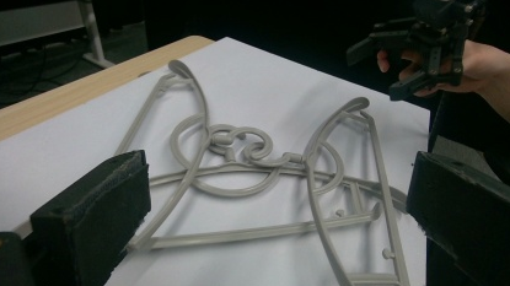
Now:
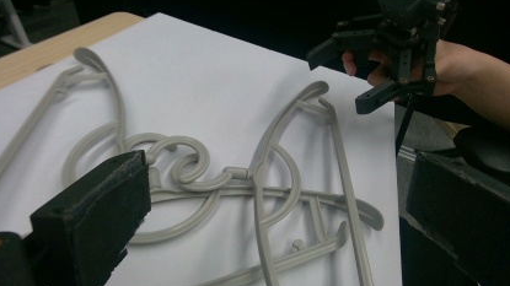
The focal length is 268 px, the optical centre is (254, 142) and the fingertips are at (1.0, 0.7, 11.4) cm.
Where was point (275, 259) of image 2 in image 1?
[324, 219]
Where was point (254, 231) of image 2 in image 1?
[307, 198]
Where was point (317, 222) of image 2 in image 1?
[356, 200]
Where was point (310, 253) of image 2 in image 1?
[350, 219]
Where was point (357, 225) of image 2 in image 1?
[389, 203]
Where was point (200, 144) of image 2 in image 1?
[266, 134]
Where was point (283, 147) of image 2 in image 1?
[329, 144]
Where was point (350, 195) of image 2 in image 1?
[385, 183]
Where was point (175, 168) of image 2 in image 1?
[246, 150]
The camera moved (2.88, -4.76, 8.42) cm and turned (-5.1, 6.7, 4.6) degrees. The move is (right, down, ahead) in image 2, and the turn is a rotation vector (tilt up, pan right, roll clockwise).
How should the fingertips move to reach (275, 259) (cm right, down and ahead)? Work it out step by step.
Match in image 1: (324, 219)
Lens distortion: small
Corrected for the turn = (324, 219) rotated by (5.1, -6.7, -4.6) degrees = (295, 188)
Parallax in y = 188 - 259 = -71 px
Pixels from centre = 188 - 142 = 46 px
Depth = (focal length * move down - pixels from centre * move ahead) / parallax = (268 * (-4.76) - 46 * 8.42) / (-71) = (-1275.68 - 387.32) / (-71) = -1663 / (-71) = 23.4 cm
Right of the camera = (x - centre x) * depth / focal length = (275 - 254) * 23.4 / 268 = 1.8 cm
Down from the camera = (y - centre y) * depth / focal length = (259 - 142) * 23.4 / 268 = 10.2 cm
From the fingertips = (right, down, depth) - fingertips = (1.8, 10.2, 23.4) - (1.0, 0.7, 11.4) = (0.8, 9.5, 12.0) cm
Between the fingers? no
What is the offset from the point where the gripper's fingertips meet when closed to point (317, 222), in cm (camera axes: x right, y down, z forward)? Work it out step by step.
Match in image 1: (356, 200)
Lens distortion: small
Corrected for the turn = (356, 200) rotated by (5.1, -6.7, -4.6) degrees = (324, 167)
Parallax in y = 167 - 222 = -55 px
Pixels from centre = 167 - 142 = 25 px
Depth = (focal length * move down - pixels from centre * move ahead) / parallax = (268 * (-4.76) - 25 * 8.42) / (-55) = (-1275.68 - 210.5) / (-55) = -1486.18 / (-55) = 27.0 cm
Right of the camera = (x - centre x) * depth / focal length = (317 - 254) * 27.0 / 268 = 6.3 cm
Down from the camera = (y - centre y) * depth / focal length = (222 - 142) * 27.0 / 268 = 8.1 cm
From the fingertips = (right, down, depth) - fingertips = (6.3, 8.1, 27.0) - (1.0, 0.7, 11.4) = (5.3, 7.4, 15.6) cm
Between the fingers? no
